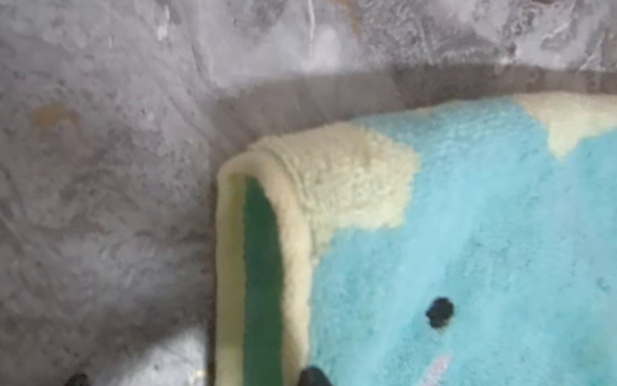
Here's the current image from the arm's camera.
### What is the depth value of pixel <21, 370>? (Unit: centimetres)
approximately 8.7 centimetres

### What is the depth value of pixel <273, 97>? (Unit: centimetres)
approximately 11.2 centimetres

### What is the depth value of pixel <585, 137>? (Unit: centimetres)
approximately 17.1 centimetres

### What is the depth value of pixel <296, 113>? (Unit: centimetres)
approximately 11.8 centimetres

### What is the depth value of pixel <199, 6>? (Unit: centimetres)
approximately 9.6 centimetres

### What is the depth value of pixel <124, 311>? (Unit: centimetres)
approximately 9.8 centimetres

